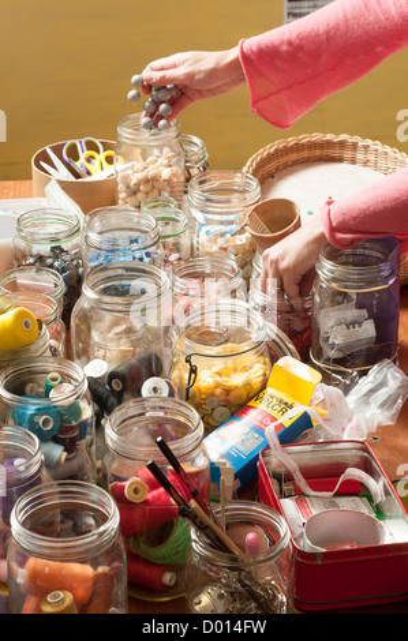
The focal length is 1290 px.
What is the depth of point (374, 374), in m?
1.393
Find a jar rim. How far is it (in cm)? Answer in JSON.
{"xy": [57, 501], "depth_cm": 103.4}
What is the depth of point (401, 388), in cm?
138.0
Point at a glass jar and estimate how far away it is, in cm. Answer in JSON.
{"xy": [152, 497], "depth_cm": 108.9}
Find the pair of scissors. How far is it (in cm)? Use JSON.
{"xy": [88, 156], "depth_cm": 182.6}
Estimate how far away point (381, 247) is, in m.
1.425
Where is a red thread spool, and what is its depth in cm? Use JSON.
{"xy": [146, 513], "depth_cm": 109.1}
